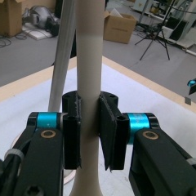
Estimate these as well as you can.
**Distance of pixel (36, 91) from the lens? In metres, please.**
0.493 metres

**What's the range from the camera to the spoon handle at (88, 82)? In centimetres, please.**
9.8 centimetres

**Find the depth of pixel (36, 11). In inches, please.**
91.5 inches

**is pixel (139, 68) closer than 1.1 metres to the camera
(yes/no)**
no

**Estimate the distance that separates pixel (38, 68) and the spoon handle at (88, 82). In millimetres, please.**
1774 millimetres

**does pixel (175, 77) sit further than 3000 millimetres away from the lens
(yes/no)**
no

